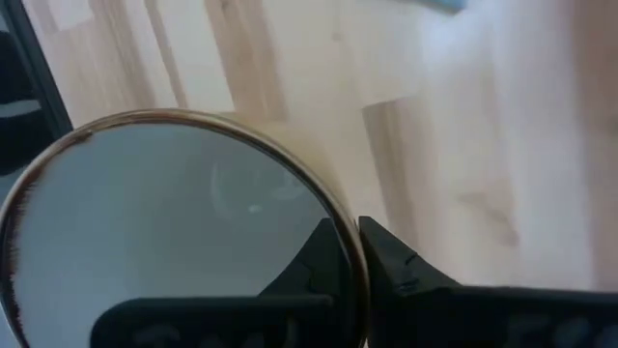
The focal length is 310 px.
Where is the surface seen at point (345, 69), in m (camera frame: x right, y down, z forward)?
(0.024, -0.073, 0.214)

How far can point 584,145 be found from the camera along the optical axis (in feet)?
0.646

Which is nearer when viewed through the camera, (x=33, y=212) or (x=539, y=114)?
(x=33, y=212)

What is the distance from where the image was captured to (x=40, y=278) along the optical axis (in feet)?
0.394

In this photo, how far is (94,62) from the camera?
0.810 ft

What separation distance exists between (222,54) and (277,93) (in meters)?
0.049

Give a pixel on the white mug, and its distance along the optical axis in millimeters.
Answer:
(165, 243), 121 millimeters

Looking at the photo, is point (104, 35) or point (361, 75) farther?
point (104, 35)

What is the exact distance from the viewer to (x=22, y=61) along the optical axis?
258mm

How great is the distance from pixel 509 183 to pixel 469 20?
109mm

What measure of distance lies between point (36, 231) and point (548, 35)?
0.277m

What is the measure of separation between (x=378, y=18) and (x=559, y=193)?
0.546 ft

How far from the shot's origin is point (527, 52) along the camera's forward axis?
0.191 m

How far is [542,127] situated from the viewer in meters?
0.199

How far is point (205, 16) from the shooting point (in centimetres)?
22.2

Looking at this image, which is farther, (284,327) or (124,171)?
(124,171)

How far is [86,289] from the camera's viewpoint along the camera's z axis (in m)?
0.123

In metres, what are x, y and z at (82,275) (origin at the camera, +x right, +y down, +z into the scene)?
(-0.089, 0.039, 0.122)
